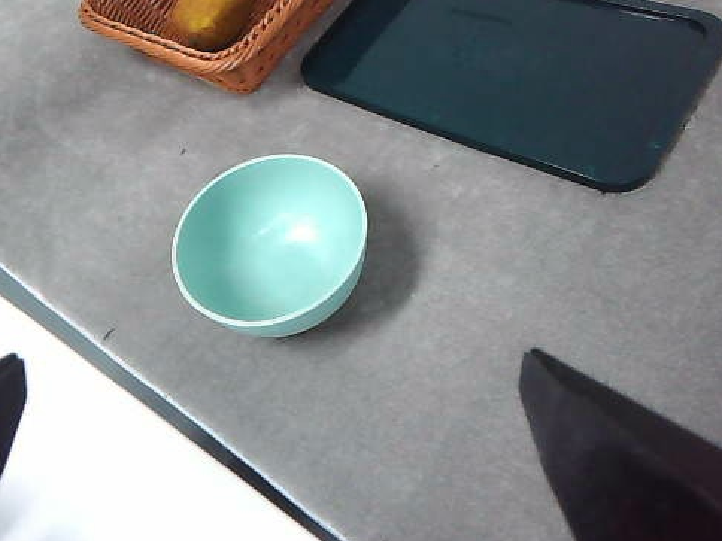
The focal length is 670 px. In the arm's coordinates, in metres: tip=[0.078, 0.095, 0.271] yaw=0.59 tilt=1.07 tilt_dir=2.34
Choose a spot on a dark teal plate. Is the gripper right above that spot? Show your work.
Dark teal plate: pixel (575, 82)
Where the gripper would land: below the image
Offset right in the image ≈ 0.137 m
Offset up in the image ≈ 0.301 m
Image right, in the arm's axes = (cos(yaw), sin(yaw)) = (cos(0.59), sin(0.59)) = (0.831, 0.556)
Image up, in the arm's axes = (-sin(yaw), cos(yaw)) = (-0.556, 0.831)
Move = offset right * image right + offset up * image up = 0.137 * (0.831, 0.556) + 0.301 * (-0.556, 0.831) = (-0.054, 0.326) m
Target = tip + move = (0.078, 0.095) + (-0.054, 0.326) = (0.024, 0.421) m
Length of the move = sqrt((-0.054)^2 + 0.326^2) = 0.330 m
Lined up (within 0.02 m)? 0.330 >= 0.02, so no
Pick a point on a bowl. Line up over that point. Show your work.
Bowl: pixel (269, 243)
Where the gripper would land: below the image
Offset right in the image ≈ -0.079 m
Offset up in the image ≈ 0.207 m
Image right, in the arm's axes = (cos(yaw), sin(yaw)) = (cos(0.59), sin(0.59)) = (0.831, 0.556)
Image up, in the arm's axes = (-sin(yaw), cos(yaw)) = (-0.556, 0.831)
Move = offset right * image right + offset up * image up = -0.079 * (0.831, 0.556) + 0.207 * (-0.556, 0.831) = (-0.181, 0.128) m
Target = tip + move = (0.078, 0.095) + (-0.181, 0.128) = (-0.103, 0.223) m
Length of the move = sqrt((-0.181)^2 + 0.128^2) = 0.222 m
Lined up already (within 0.02 m)? 0.222 >= 0.02, so no
